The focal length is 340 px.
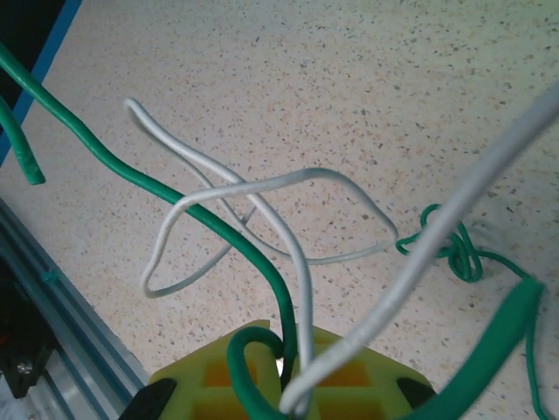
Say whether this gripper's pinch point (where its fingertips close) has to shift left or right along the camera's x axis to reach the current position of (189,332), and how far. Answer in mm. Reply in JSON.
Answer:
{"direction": "left", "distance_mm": 73}

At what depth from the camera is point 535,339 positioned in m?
0.162

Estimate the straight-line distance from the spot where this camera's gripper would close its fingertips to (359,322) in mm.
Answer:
123

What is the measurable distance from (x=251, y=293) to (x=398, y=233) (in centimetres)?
11.0

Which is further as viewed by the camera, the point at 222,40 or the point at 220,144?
the point at 222,40

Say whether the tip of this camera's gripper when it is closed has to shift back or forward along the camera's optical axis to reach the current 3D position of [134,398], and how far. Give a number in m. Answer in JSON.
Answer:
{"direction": "back", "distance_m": 0.034}

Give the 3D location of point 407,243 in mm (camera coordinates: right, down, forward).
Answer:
(74, 18, 199)

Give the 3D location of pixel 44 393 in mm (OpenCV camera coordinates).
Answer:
(-235, 179, 337)

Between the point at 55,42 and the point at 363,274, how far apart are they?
0.621m

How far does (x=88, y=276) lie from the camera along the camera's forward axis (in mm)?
345

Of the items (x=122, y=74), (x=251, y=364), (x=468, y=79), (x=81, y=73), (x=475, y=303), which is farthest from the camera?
(x=81, y=73)

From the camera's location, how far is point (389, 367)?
0.067m

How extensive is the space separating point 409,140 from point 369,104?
41mm

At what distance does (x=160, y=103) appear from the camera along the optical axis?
355 mm

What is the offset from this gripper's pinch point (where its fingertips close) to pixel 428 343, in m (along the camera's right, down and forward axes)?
(0.078, 0.035, 0.090)

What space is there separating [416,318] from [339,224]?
0.072 metres

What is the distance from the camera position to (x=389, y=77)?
0.232 meters

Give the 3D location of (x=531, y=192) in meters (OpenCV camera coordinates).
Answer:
(0.131, -0.011, 0.176)

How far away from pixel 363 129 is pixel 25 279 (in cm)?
42.3

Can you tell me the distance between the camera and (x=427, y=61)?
221 millimetres

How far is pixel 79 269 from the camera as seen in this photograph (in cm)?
35.5

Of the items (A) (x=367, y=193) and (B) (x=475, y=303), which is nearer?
(B) (x=475, y=303)

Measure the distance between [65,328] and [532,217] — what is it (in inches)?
16.11

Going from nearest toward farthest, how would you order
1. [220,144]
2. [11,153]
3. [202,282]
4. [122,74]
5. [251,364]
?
[251,364], [202,282], [220,144], [122,74], [11,153]

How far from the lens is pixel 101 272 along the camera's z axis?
33.6cm

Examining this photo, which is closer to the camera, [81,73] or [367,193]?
[367,193]

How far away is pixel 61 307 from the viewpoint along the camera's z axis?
0.363 m
